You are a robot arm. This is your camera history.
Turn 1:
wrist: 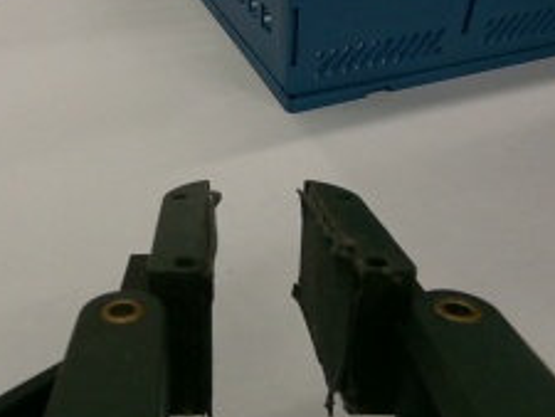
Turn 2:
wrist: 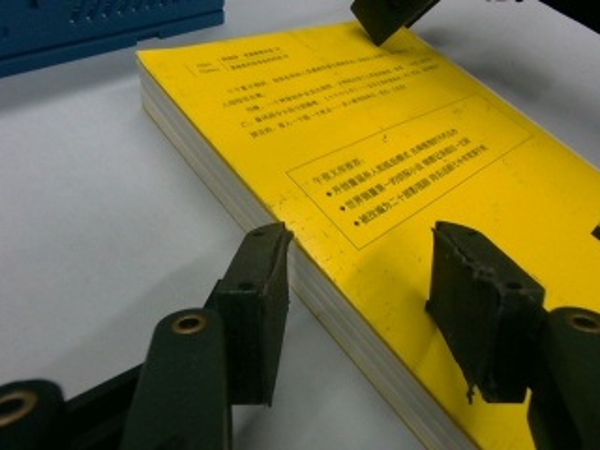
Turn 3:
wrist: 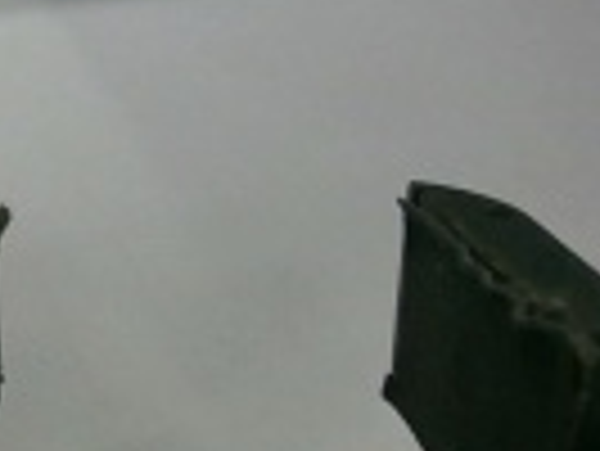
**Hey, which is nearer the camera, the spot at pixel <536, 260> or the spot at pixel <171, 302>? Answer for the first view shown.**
the spot at pixel <171, 302>

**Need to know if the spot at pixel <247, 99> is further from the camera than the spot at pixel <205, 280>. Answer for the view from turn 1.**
yes

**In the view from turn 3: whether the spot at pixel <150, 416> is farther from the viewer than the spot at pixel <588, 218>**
no

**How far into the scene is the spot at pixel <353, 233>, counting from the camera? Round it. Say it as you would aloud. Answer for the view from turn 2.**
ten centimetres

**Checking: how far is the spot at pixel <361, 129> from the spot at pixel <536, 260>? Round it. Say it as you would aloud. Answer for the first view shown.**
eight centimetres

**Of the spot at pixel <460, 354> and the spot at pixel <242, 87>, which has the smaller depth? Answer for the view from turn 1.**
the spot at pixel <460, 354>

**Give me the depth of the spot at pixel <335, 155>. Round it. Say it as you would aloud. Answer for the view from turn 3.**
nineteen centimetres

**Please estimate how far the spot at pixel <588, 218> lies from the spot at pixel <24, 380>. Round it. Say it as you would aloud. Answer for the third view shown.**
eleven centimetres

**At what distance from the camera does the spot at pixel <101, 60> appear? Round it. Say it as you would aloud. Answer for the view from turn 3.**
nineteen centimetres

